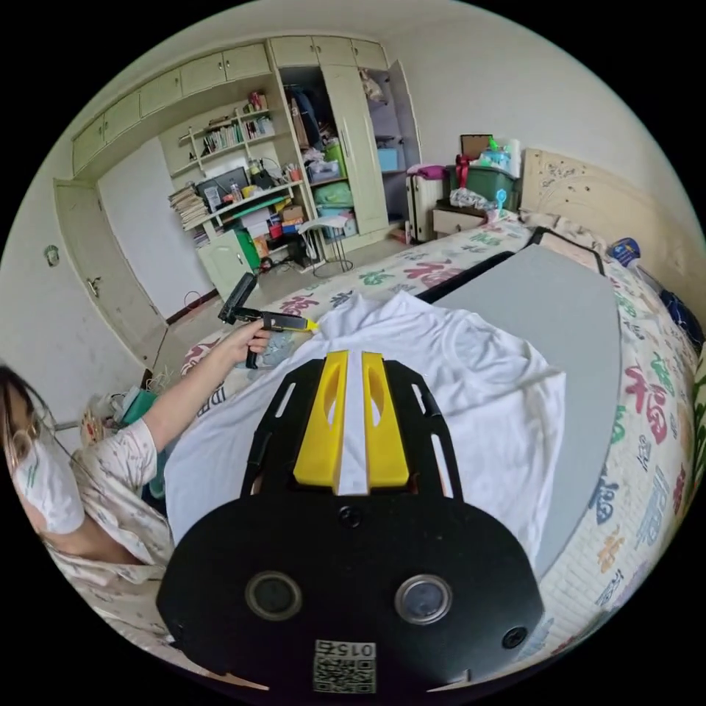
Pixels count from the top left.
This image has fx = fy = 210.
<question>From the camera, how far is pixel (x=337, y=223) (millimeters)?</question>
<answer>roughly 2010 millimeters</answer>
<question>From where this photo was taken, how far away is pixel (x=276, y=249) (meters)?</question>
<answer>roughly 2.789 meters</answer>
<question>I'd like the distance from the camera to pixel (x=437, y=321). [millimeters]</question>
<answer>roughly 513 millimeters</answer>
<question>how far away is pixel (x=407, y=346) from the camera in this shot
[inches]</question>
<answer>roughly 18.7 inches</answer>
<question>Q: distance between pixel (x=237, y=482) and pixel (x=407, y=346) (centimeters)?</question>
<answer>roughly 46.5 centimeters</answer>
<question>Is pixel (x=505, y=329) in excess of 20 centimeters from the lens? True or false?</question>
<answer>true</answer>
